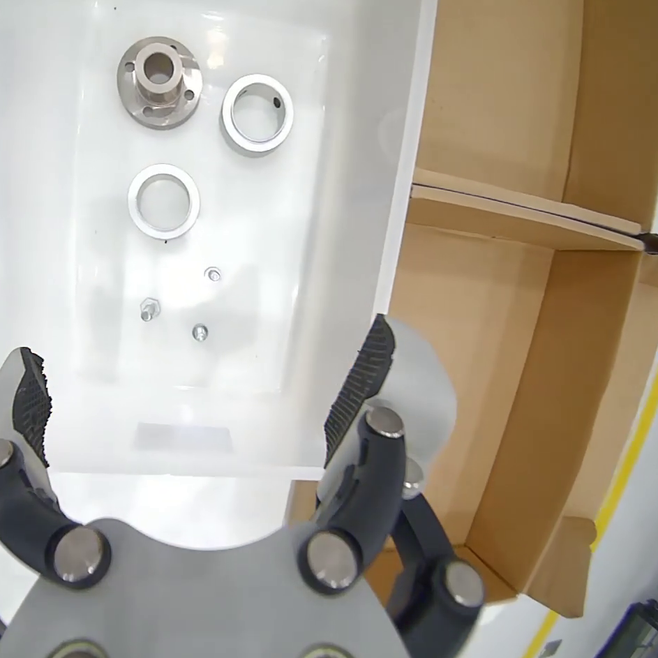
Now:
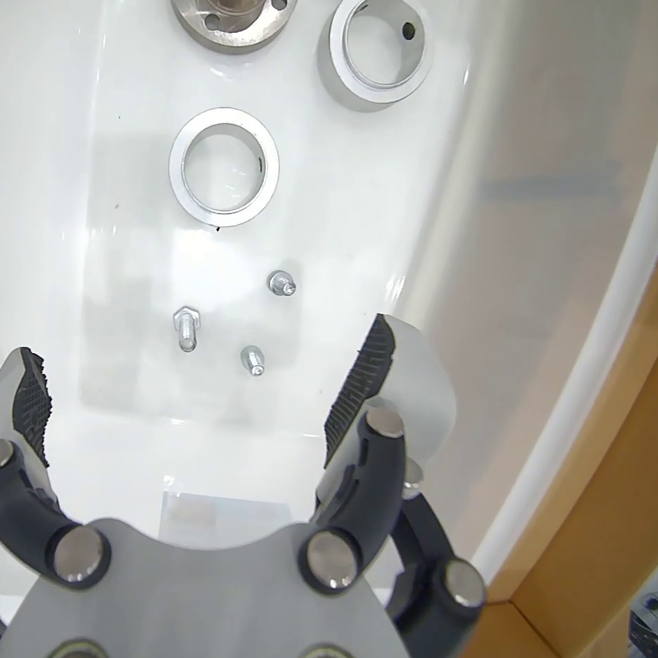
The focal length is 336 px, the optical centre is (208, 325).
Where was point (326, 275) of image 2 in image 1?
[246, 268]
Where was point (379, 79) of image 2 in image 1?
[261, 135]
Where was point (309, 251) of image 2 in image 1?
[231, 252]
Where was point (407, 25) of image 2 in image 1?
[275, 99]
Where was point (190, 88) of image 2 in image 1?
[138, 153]
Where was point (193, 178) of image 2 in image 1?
[145, 209]
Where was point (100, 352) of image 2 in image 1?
[90, 336]
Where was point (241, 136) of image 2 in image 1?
[173, 180]
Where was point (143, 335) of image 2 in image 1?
[120, 321]
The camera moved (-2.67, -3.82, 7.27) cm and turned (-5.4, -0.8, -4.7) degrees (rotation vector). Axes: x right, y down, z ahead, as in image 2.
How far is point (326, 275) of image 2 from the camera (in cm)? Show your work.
Same point in image 1: (246, 268)
Lens distortion: small
With the camera's turn undone = (246, 268) rotated by (5.4, 0.8, 4.7) degrees = (258, 238)
Parallax in x = 258 - 326 = -68 px
Pixels from centre = 258 - 208 = 50 px
Depth = (focal length * move right - pixels from centre * move ahead) / parallax = (336 * (-2.67) - 50 * 7.27) / (-68) = (-897.12 - 363.5) / (-68) = -1260.62 / (-68) = 18.5 cm
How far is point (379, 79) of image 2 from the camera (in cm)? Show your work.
Same point in image 1: (261, 135)
Lens distortion: too large to triangulate
Depth: about 14.7 cm
